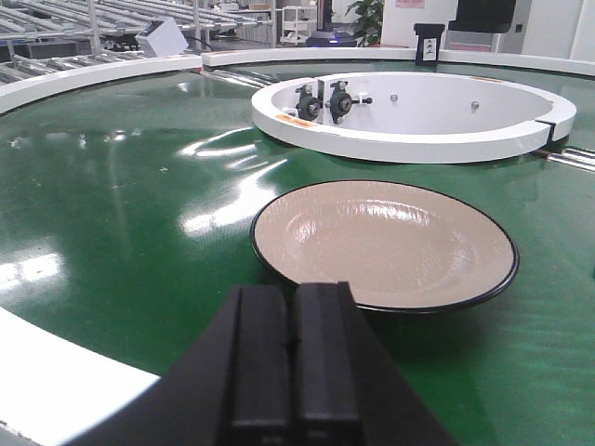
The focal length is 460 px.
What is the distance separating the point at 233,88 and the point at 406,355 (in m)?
0.933

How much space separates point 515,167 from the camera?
2.126 ft

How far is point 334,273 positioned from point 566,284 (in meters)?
0.201

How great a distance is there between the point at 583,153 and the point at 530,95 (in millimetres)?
280

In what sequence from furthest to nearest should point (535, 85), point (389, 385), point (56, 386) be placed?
point (535, 85), point (56, 386), point (389, 385)

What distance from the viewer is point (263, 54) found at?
152.8 centimetres

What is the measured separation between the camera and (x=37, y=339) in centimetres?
30.6

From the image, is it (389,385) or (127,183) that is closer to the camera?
(389,385)

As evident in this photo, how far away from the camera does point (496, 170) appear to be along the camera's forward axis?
0.638 meters

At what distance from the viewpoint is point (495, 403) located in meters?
0.284

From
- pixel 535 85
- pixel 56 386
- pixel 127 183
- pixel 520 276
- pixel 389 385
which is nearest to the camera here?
pixel 389 385

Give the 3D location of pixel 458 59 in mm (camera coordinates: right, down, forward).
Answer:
(581, -485, 1558)

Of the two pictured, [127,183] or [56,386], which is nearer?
[56,386]

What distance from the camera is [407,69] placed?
1.438 m

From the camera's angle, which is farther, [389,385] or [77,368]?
[77,368]

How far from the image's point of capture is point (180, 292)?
0.387 m

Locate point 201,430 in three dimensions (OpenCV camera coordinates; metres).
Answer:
(-0.012, 0.032, 0.065)

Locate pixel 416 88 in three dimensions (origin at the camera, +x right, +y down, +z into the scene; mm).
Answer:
(321, -286, 1144)

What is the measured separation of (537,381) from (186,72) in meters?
1.243

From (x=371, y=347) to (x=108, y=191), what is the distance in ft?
1.775

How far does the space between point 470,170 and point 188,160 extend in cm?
40.2

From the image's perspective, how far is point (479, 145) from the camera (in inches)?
25.53

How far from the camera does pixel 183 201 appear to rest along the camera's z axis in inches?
21.62
